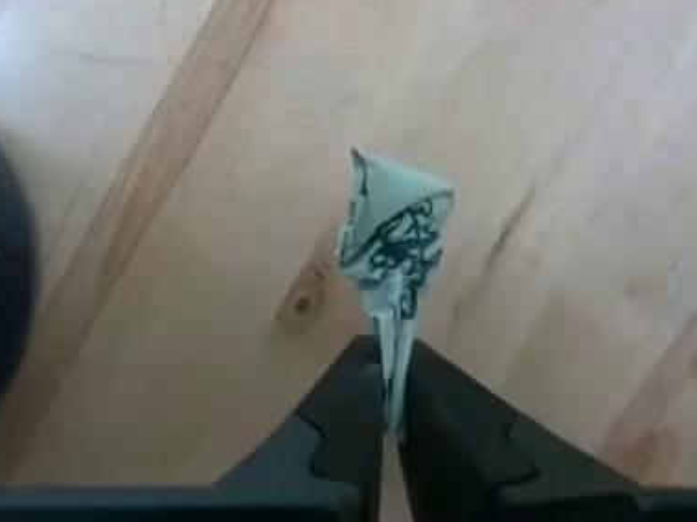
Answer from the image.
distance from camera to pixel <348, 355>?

9.7 centimetres from the camera.

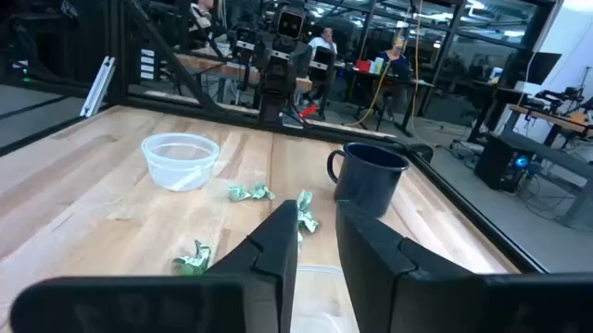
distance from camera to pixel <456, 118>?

447.8 centimetres from the camera.

